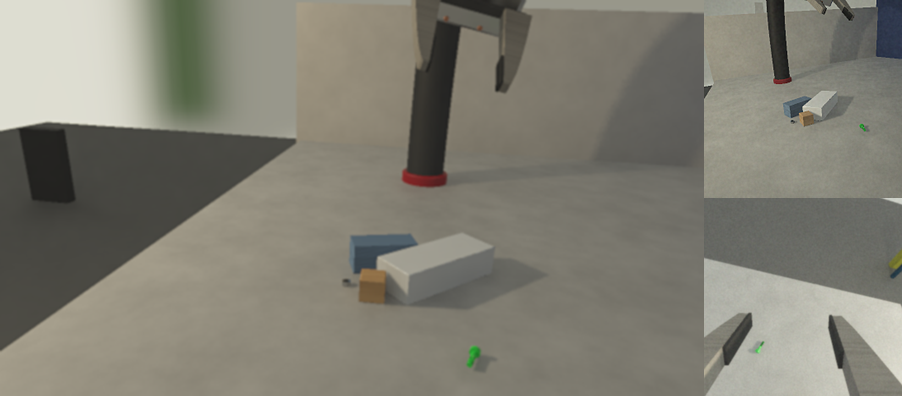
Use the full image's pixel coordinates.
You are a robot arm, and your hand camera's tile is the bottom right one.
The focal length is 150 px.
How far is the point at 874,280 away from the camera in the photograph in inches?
66.10

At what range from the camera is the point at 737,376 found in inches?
11.40

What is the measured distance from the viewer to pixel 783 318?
36.5 centimetres

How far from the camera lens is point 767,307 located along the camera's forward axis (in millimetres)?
371

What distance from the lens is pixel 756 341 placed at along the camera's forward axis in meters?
0.33

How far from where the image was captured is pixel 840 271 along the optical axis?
5.351 feet

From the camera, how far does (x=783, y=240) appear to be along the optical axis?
170.3 cm

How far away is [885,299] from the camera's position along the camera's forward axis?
155.5cm
